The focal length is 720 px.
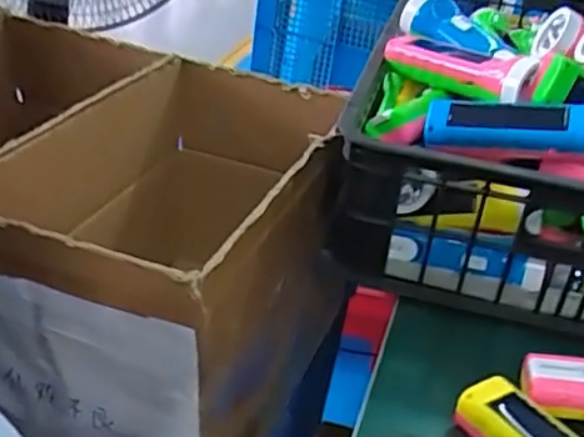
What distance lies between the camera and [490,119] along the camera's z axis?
0.570 meters

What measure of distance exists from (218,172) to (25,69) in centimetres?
25.6

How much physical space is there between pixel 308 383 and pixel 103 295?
0.525 m

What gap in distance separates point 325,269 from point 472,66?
8.64 inches

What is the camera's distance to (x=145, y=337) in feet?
1.586

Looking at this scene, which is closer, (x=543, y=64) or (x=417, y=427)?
(x=417, y=427)

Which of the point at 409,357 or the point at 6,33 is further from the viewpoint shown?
the point at 6,33

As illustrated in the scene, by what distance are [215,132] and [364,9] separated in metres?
0.784

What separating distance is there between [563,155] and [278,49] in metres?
1.254

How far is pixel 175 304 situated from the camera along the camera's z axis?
0.459 metres

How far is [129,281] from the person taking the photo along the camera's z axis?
0.465 meters

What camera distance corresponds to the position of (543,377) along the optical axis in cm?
49.0

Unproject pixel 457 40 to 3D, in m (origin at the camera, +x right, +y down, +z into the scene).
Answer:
(0.156, -0.167, 0.681)

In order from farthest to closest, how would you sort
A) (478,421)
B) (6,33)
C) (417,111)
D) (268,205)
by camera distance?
(6,33), (417,111), (268,205), (478,421)

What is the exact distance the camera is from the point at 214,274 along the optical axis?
18.44 inches

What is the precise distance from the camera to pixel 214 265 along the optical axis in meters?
0.468

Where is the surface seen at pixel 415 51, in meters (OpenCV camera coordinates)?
(0.115, -0.154, 0.669)

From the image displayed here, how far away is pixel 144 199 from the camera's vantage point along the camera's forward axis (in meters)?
0.870

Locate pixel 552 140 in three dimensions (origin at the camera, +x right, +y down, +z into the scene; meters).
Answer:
(0.200, -0.060, 0.551)

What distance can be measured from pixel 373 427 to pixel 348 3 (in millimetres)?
1146

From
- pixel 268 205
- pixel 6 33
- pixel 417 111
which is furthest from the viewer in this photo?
pixel 6 33

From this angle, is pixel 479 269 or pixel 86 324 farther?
pixel 479 269

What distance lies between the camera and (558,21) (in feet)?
2.174
